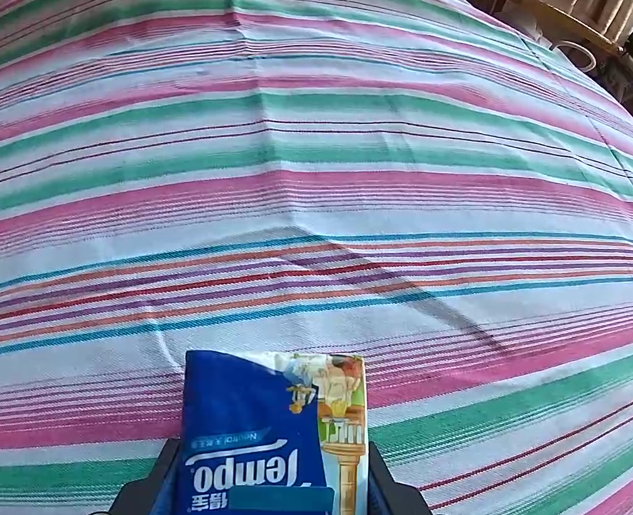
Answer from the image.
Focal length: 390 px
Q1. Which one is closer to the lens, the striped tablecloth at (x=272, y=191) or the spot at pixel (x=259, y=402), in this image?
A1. I'd say the spot at pixel (x=259, y=402).

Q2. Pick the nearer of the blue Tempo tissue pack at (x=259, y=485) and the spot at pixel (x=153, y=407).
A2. It looks like the blue Tempo tissue pack at (x=259, y=485) is nearer.

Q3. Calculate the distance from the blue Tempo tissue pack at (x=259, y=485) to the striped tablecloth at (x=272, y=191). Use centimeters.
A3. About 12.5 cm.

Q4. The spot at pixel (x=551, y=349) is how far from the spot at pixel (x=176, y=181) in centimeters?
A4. Looks like 19.1 cm.

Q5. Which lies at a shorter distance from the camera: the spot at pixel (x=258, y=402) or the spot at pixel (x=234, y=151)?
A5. The spot at pixel (x=258, y=402) is in front.

